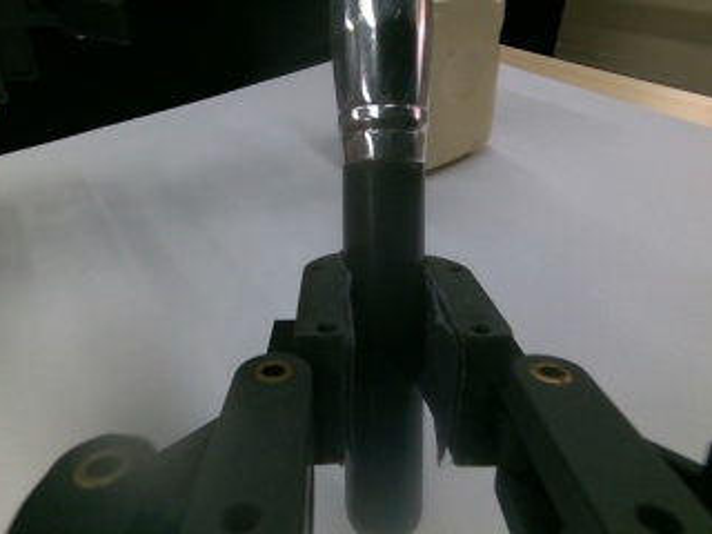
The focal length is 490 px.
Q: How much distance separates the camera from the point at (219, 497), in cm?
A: The depth is 4.7 centimetres.
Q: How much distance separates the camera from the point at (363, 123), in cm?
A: The depth is 7.6 centimetres.
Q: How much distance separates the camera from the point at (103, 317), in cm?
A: The depth is 25.1 centimetres.
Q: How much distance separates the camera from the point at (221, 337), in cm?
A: The depth is 23.3 centimetres.
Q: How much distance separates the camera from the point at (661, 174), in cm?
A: The depth is 30.4 centimetres.
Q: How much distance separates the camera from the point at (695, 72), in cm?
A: The depth is 126.2 centimetres.
